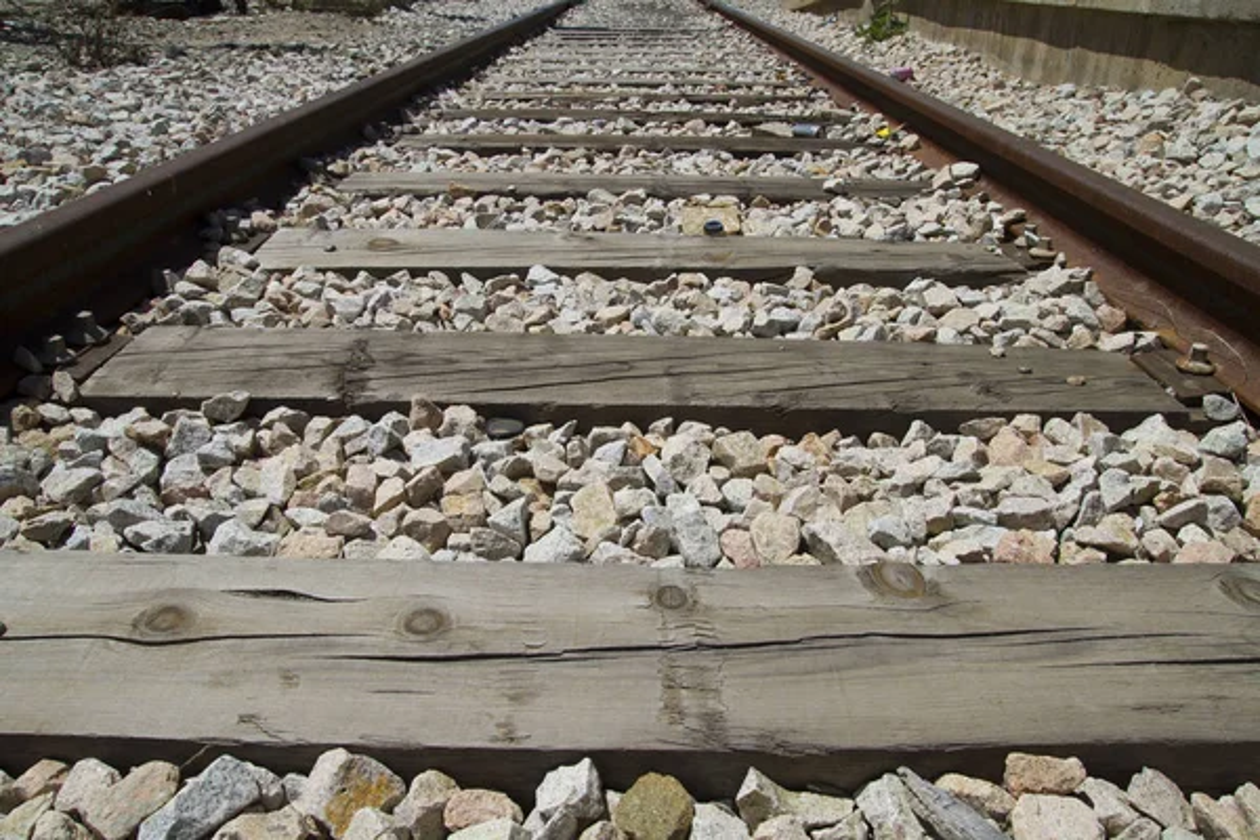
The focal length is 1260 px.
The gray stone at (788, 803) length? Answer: It comes to about 0.080 m.
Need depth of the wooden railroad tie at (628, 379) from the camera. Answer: It's about 1.359 m away.
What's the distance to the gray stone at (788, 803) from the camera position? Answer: Somewhere near 0.890 m.
